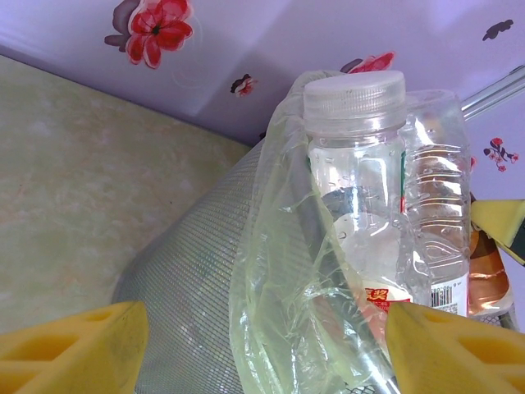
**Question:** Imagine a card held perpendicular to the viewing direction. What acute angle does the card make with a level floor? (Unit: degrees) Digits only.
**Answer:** 53

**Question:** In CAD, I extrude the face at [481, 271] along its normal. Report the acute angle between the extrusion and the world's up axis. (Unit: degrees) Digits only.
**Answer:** 56

